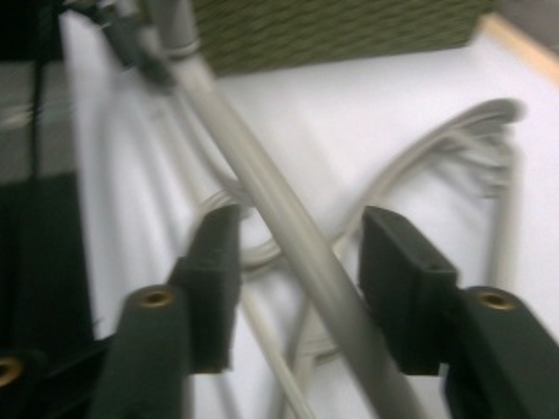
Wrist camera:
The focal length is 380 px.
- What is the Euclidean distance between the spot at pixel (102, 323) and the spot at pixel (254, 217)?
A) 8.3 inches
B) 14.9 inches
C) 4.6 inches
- C
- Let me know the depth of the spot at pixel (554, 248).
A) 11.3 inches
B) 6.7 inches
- A
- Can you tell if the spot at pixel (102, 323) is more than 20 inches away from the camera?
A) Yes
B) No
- B
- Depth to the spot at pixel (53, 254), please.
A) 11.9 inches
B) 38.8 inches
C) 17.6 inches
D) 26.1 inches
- A
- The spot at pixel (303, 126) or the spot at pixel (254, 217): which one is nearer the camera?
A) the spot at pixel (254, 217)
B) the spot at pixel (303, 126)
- A
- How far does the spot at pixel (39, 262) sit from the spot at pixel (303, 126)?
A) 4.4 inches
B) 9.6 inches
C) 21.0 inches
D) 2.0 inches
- B
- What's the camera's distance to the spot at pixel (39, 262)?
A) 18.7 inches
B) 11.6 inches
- B
